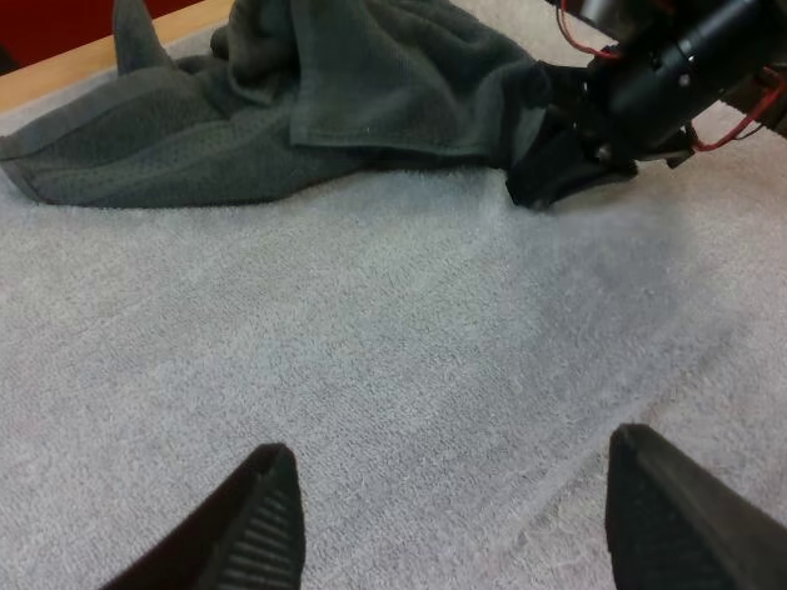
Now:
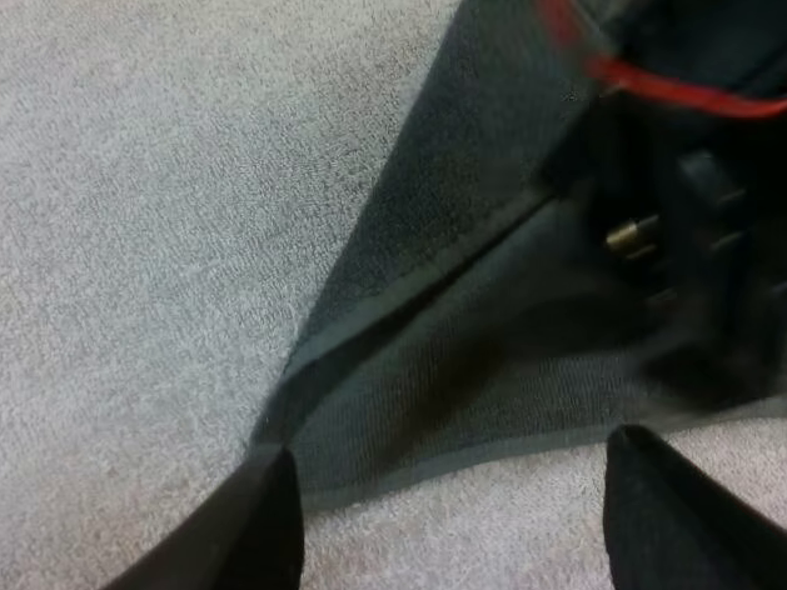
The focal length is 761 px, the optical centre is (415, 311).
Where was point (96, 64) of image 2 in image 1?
[10, 468]
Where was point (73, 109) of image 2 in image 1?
out of view
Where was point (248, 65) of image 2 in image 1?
[163, 443]
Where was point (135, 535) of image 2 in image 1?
out of view
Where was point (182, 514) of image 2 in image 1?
out of view
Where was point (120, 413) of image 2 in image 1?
out of view
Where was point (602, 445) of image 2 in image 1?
out of view
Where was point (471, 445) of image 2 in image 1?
out of view
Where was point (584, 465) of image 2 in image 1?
out of view
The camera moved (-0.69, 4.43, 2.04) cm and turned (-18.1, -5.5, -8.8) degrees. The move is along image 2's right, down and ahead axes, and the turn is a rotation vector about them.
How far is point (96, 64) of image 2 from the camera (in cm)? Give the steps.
In image 1: (10, 468)
Lens distortion: small
Without the rotation = (10, 468) rotated by (18.1, 5.5, 8.8) degrees = (100, 169)
Parallax in y = 169 − 64 = 105 px
Pixels from centre = 169 − 311 = -142 px
Depth = (focal length × move down − pixels from centre × move ahead) ÷ parallax = (761 × 4.43 − (-142) × 2.04) ÷ 105 = (3371.23 − (-289.68)) ÷ 105 = 3660.91 ÷ 105 = 34.9 cm
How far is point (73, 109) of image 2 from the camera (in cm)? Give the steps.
In image 1: out of view, so can't triangulate
Estimated depth ≈ 34.9 cm
